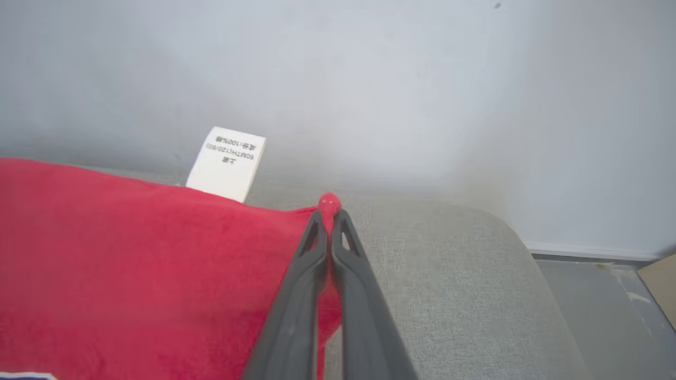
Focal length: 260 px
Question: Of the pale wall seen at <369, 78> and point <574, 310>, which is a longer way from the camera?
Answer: point <574, 310>

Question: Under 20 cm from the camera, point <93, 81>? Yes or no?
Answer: No

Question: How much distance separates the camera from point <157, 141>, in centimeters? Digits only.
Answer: 38.4

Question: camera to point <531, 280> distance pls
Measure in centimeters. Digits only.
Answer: 29.6

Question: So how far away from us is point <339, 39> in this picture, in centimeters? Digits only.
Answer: 28.8

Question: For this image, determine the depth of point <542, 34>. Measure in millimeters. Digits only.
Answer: 284

